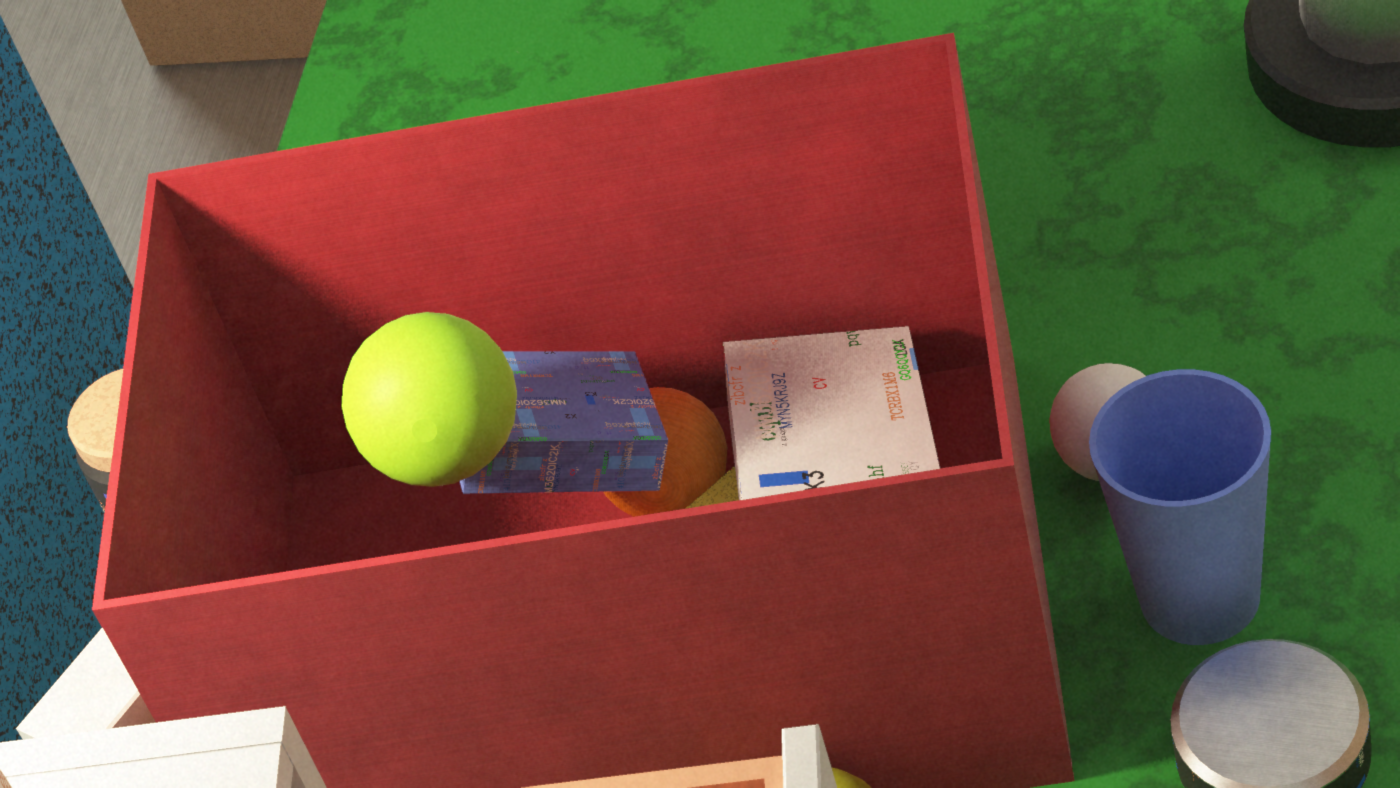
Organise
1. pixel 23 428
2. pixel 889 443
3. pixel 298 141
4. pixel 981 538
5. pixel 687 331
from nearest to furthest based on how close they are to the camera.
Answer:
pixel 981 538
pixel 889 443
pixel 687 331
pixel 298 141
pixel 23 428

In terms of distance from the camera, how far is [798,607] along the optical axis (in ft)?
4.12

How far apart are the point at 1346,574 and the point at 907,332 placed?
0.24 meters

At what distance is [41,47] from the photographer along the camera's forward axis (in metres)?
3.35

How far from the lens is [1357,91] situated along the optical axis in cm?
155.7

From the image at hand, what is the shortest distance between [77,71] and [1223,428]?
7.157ft

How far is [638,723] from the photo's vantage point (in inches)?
51.61

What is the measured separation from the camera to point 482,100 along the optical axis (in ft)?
5.72

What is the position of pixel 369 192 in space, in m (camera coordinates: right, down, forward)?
(-0.155, -0.095, 1.425)

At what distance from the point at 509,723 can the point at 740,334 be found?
0.28m

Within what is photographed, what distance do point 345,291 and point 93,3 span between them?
79.22 inches

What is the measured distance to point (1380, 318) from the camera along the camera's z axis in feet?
4.92

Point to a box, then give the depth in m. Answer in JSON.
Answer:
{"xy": [577, 427], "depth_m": 1.394}

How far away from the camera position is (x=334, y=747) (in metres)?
1.32

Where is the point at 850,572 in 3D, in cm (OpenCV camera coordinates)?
(6.2, 7.3, 124.0)

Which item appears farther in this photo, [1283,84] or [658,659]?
[1283,84]

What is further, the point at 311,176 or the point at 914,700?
the point at 311,176

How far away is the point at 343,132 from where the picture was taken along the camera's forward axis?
1749 mm
